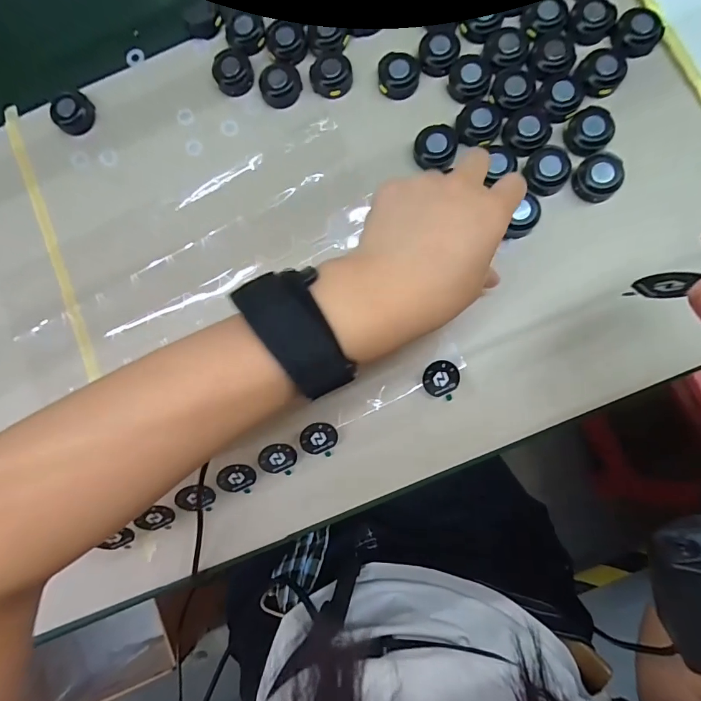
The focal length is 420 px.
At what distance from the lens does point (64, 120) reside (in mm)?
314

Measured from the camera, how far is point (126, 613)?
863 mm

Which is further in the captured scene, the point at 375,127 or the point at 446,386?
the point at 375,127

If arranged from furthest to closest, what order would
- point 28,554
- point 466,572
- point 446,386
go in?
1. point 466,572
2. point 446,386
3. point 28,554

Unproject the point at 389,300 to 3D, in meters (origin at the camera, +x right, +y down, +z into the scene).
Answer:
(0.017, -0.021, 0.179)

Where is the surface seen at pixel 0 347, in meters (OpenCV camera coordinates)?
(-0.250, -0.002, 0.298)

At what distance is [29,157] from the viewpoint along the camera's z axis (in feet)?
1.057

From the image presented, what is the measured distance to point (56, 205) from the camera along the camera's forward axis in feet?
1.044

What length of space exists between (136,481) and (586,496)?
3.351 ft

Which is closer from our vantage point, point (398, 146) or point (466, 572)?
point (398, 146)

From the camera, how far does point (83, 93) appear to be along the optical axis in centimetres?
31.8

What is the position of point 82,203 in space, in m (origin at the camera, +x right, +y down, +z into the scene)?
(-0.203, -0.111, 0.315)

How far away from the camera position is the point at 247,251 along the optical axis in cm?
29.0

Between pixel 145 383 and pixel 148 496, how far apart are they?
46 millimetres

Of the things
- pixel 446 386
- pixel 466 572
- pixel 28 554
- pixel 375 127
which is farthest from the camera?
pixel 466 572

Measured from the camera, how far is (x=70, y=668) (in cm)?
76.8

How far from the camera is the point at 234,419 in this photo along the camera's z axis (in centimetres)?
16.5

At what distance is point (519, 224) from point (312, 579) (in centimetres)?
34.0

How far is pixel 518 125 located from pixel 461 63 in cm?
6.0

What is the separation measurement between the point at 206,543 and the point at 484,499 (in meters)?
0.248

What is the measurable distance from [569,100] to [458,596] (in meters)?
0.367

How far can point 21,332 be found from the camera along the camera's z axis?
0.990 ft
